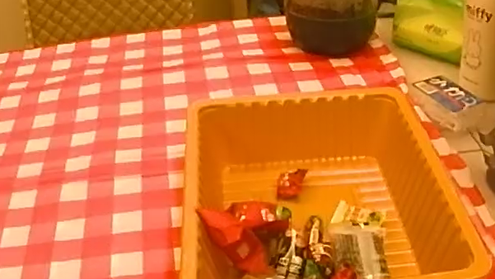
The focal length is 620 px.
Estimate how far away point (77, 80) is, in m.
0.81
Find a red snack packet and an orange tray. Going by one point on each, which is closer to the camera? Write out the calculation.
Red snack packet: pixel (244, 248), depth ≈ 46.2 cm
Orange tray: pixel (362, 148), depth ≈ 61.5 cm
Depths: 46.2 < 61.5
Answer: red snack packet
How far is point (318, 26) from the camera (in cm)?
78.4
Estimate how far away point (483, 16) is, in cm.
64.1
